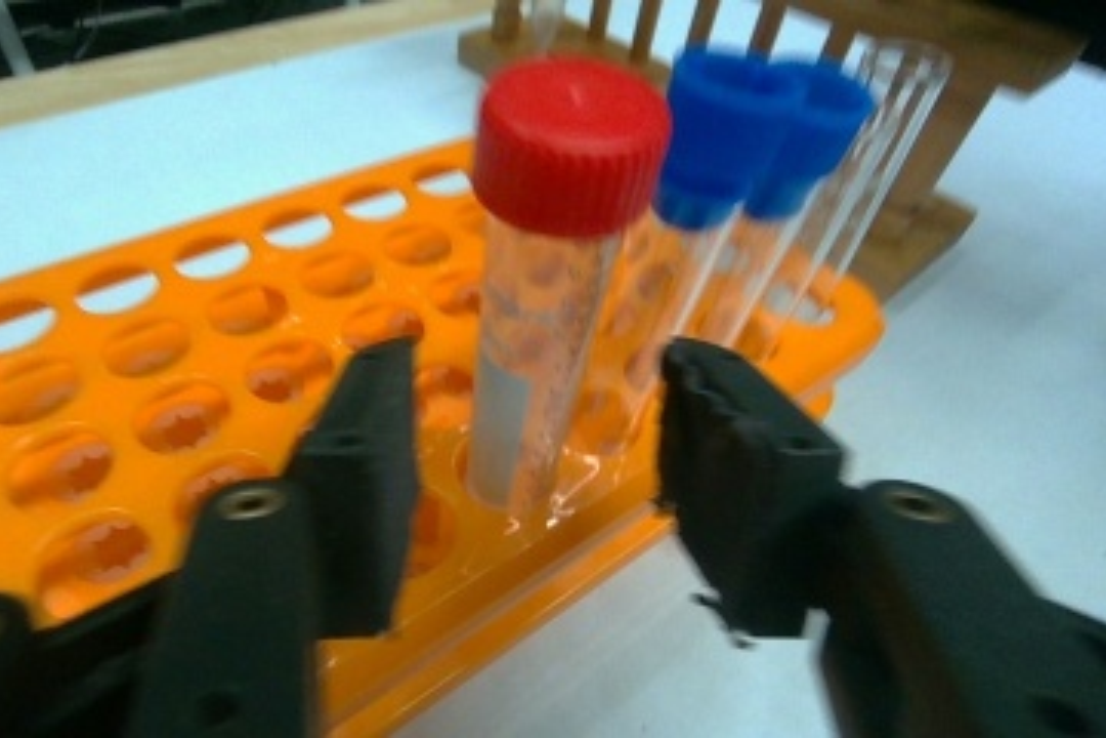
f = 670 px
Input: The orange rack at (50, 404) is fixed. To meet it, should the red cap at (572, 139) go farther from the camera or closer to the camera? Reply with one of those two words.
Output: Farther
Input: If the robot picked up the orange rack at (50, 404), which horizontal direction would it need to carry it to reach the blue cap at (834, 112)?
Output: Right
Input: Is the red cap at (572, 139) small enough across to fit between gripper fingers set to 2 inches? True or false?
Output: True
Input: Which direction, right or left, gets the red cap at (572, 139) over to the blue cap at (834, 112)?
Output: Right
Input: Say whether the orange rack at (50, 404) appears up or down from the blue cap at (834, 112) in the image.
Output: Down
